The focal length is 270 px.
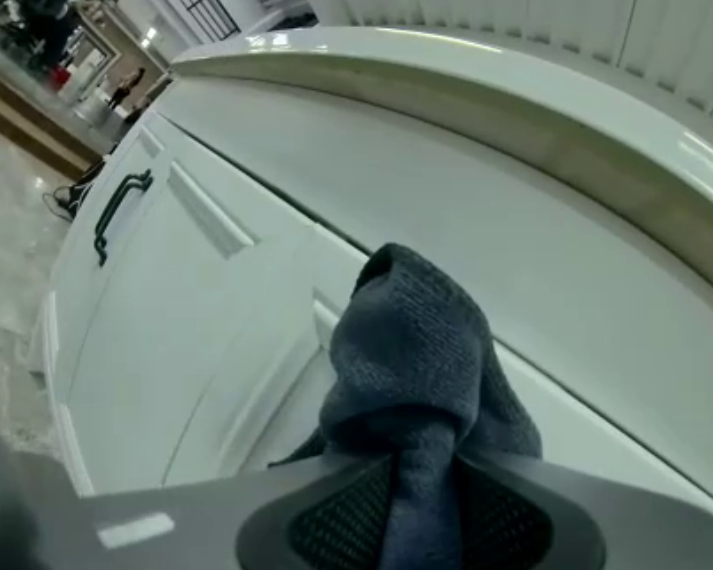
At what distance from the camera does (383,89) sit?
0.515ft

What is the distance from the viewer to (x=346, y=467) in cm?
7.6

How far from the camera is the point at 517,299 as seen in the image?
0.099m

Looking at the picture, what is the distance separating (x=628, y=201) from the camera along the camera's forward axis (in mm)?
82

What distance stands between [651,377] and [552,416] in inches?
1.97

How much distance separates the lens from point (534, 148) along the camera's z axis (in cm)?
10.8

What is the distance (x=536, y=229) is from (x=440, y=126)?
8.8 cm

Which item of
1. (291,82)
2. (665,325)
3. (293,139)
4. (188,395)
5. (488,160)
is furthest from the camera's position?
(291,82)

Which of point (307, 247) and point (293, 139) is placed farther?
point (293, 139)

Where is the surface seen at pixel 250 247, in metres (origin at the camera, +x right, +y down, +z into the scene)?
(-0.067, -0.024, 0.173)

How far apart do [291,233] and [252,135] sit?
12.7 centimetres

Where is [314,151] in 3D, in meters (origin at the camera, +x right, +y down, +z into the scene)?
(-0.031, -0.090, 0.179)

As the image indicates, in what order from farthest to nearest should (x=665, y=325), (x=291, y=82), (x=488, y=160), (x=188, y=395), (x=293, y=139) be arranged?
(x=291, y=82), (x=293, y=139), (x=188, y=395), (x=488, y=160), (x=665, y=325)

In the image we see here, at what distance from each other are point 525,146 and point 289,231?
0.450 ft

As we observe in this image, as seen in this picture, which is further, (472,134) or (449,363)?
(472,134)

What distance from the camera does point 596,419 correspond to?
6.8 centimetres

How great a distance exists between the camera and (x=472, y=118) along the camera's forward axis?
0.125 meters

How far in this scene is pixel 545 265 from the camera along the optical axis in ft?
0.320

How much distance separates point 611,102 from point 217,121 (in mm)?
336

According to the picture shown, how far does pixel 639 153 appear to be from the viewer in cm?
6.6

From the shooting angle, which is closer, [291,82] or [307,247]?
[307,247]

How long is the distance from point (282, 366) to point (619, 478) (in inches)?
6.47

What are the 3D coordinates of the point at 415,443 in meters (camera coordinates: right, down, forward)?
(0.020, 0.059, 0.088)
